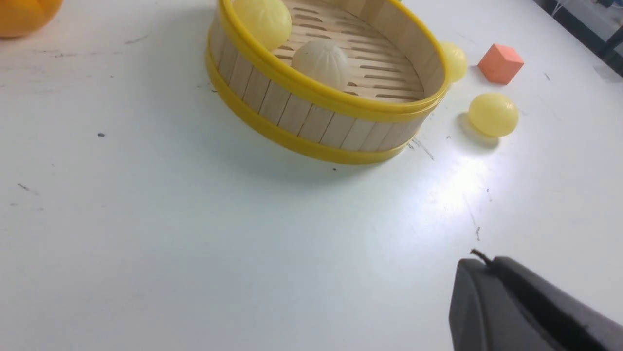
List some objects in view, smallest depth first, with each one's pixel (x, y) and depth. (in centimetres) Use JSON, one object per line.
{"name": "white egg-shaped object", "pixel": [322, 61], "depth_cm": 36.3}
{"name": "yellow plastic lemon", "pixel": [269, 22], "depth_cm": 37.6}
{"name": "round wooden basket", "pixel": [398, 68], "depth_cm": 46.8}
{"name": "yellow plastic lemon", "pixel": [495, 114], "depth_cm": 47.1}
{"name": "yellow plastic lemon", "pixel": [456, 59], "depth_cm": 51.5}
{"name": "orange block", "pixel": [501, 64], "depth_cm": 56.9}

